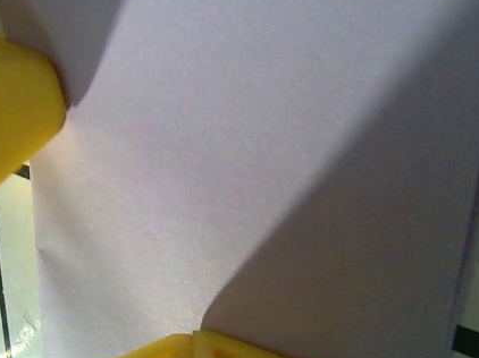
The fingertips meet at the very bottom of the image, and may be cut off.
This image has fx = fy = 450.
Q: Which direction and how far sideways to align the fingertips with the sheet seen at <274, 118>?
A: 12 millimeters to the right.
